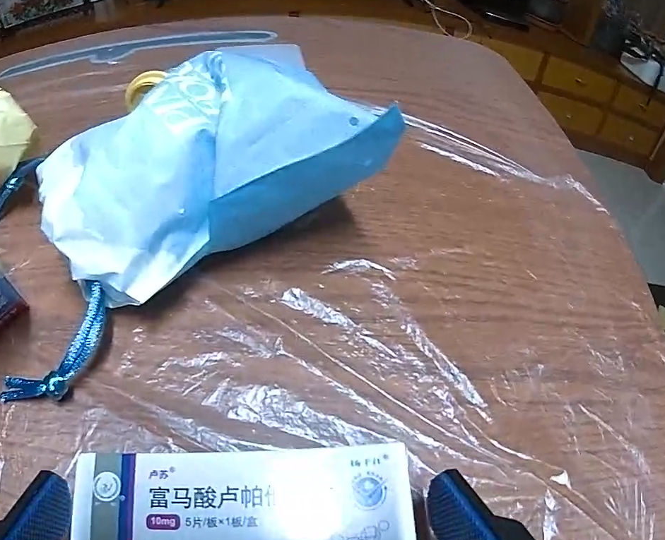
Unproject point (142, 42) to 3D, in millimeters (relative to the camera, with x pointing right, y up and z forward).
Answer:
(-154, 213, 326)

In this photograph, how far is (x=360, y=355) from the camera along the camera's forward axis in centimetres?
14.6

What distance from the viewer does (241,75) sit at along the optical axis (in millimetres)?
140

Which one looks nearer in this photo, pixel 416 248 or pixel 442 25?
pixel 416 248

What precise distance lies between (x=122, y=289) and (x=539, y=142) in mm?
265

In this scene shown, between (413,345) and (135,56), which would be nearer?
(413,345)

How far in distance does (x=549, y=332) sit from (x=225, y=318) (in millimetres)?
130

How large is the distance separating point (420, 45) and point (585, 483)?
354mm

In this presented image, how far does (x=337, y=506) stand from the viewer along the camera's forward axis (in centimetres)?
11.3

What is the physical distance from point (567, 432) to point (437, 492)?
68mm

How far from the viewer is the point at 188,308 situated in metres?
0.151

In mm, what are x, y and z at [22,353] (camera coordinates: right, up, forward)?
(-116, -27, 132)

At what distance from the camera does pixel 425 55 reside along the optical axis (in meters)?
0.333

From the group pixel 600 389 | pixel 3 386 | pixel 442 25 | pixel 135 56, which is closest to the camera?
pixel 3 386

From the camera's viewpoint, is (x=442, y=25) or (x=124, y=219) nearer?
(x=124, y=219)

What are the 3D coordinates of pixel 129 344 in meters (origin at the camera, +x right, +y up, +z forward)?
(-0.071, -0.025, 0.139)

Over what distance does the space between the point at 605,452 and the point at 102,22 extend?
182.3cm

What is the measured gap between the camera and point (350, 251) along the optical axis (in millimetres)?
177

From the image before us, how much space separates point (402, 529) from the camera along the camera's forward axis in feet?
0.363

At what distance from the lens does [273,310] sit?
154mm

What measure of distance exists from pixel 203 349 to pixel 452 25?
1.767 metres

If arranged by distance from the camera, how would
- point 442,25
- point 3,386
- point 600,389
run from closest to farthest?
1. point 3,386
2. point 600,389
3. point 442,25

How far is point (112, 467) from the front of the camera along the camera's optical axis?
111mm
